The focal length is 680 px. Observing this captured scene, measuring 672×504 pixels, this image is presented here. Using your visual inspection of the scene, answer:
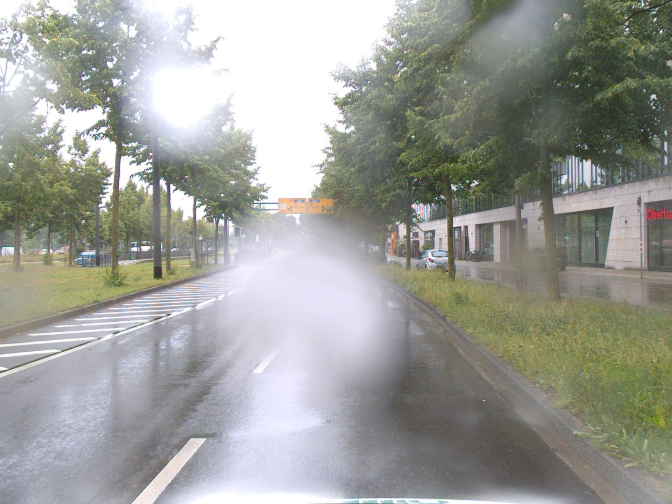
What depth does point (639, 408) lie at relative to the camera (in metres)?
5.12

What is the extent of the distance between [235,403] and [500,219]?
58374mm

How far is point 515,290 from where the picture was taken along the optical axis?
16634mm

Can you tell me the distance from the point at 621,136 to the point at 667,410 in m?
8.05

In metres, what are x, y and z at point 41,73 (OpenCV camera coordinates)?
(-6.03, -3.49, 14.10)

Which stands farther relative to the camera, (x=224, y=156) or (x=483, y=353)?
(x=224, y=156)

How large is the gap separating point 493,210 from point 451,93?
4359cm

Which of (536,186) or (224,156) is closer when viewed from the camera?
(536,186)

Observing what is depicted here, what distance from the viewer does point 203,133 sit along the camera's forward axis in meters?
32.3

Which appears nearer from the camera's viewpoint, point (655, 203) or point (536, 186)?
point (536, 186)

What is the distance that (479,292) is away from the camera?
18460 mm

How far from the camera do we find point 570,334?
8.75 meters

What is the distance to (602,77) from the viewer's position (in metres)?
12.1

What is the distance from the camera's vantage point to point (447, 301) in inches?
646

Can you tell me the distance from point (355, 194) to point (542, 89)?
37.0 m

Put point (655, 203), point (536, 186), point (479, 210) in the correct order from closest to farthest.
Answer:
point (536, 186) → point (655, 203) → point (479, 210)

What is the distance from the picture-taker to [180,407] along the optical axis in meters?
6.87

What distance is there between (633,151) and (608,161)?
1.10 meters

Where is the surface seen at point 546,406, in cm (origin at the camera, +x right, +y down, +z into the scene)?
(200, 140, 640)

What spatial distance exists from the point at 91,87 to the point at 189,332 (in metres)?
28.6

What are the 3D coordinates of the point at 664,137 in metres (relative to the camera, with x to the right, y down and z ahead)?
(7.00, -2.31, 14.19)

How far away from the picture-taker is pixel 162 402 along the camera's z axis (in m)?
7.11

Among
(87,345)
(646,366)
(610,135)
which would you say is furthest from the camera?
(610,135)
